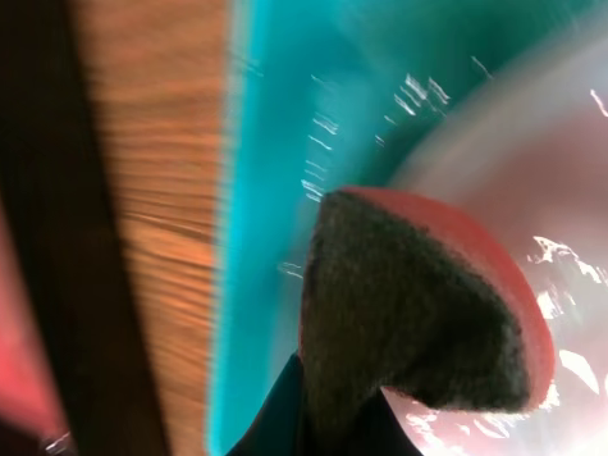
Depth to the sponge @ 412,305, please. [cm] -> 6.5
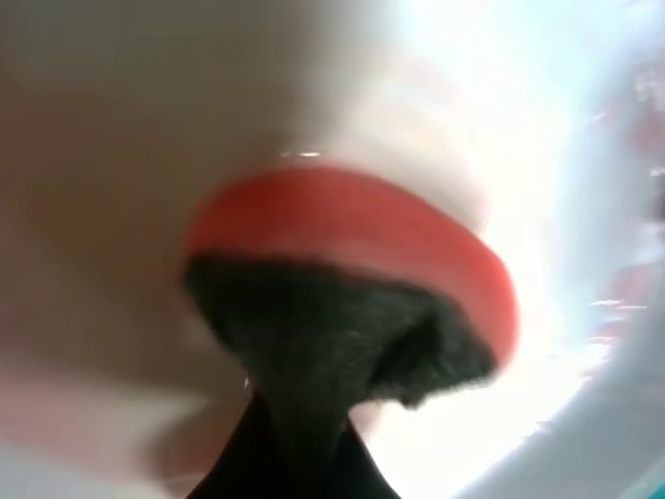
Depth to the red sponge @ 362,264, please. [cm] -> 8.1
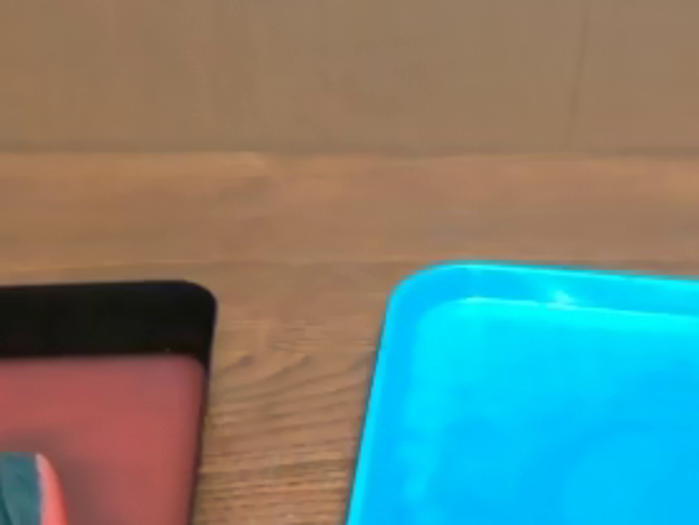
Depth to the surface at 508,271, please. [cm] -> 43.0
